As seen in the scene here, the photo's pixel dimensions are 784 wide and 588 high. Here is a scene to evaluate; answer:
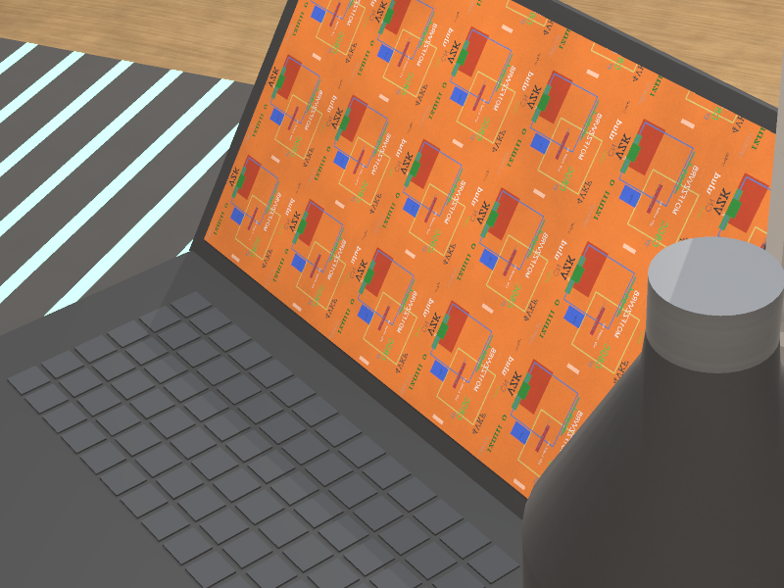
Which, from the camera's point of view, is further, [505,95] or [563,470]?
[505,95]

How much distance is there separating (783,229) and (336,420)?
0.312 metres

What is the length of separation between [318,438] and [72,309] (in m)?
0.174

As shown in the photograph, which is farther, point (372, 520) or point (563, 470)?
point (372, 520)

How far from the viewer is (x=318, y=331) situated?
844 mm

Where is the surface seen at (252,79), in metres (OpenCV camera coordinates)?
(-0.226, -0.347, 2.725)

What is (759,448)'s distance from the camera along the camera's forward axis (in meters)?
0.378

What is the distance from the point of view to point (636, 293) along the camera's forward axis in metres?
0.708

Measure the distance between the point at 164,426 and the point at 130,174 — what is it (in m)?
0.255

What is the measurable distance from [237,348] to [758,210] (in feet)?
0.963

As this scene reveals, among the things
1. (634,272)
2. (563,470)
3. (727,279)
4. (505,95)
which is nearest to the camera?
(727,279)

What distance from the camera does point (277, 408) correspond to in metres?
0.809

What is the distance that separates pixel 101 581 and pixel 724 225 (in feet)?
0.996

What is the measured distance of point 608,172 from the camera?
725mm

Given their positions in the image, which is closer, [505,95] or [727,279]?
[727,279]

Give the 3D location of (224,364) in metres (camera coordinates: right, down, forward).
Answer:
(-0.083, 0.035, 0.839)

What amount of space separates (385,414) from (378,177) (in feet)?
0.382

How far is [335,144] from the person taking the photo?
85.0 centimetres

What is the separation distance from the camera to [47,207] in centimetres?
99.0

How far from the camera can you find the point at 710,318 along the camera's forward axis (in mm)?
362

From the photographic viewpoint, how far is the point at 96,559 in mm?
735

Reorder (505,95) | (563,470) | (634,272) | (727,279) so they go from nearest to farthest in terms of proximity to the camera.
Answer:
(727,279) → (563,470) → (634,272) → (505,95)

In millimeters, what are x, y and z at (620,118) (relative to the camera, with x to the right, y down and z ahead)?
(98, -76, 724)
